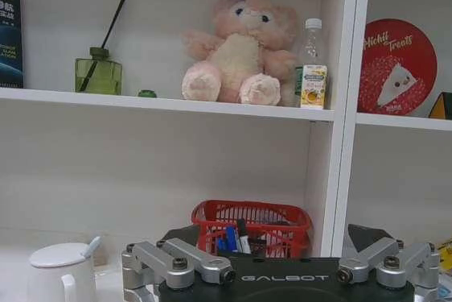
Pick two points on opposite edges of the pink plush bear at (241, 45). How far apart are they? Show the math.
Physical size ≈ 21.9 cm
Opposite edges: (185, 42), (286, 48)
Size in pixels = √((286 − 185)² + (48 − 42)²) = 101 px
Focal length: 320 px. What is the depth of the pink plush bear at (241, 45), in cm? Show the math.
Distance = focal length × physical size ÷ size in pixels = 320 × 21.9 ÷ 101 = 69.4 cm
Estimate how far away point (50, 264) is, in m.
0.443
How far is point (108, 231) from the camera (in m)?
0.805
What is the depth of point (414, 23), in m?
0.740
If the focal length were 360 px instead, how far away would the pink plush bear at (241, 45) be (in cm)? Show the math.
Distance = focal length × physical size ÷ size in pixels = 360 × 21.9 ÷ 101 = 78.1 cm
